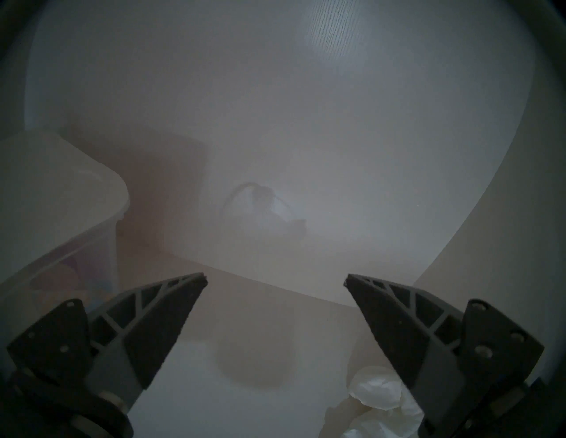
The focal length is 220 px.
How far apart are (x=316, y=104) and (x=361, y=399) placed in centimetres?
46.5

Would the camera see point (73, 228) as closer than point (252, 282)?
Yes

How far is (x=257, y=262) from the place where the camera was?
1.494 ft

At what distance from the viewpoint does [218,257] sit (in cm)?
46.0

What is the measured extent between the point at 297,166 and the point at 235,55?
18.3cm

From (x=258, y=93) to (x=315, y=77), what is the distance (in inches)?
3.27

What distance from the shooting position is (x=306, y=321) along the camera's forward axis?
0.432 m

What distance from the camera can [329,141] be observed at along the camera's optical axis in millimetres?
320

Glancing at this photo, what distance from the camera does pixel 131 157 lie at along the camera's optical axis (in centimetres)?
36.1

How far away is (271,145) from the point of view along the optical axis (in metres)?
0.330

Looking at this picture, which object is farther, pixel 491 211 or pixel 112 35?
pixel 491 211

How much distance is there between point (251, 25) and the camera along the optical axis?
9.80 inches

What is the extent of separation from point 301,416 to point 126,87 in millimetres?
579

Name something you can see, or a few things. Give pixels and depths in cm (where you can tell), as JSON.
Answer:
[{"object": "bin", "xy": [61, 244]}, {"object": "clothing", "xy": [377, 397], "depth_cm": 29.4}]

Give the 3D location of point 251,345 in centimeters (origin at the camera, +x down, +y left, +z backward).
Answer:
(22.6, 4.9, -35.6)

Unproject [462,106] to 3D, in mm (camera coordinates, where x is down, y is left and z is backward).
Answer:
(-163, -272, -267)

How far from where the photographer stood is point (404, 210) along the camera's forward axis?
1.191ft

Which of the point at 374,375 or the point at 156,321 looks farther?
the point at 374,375
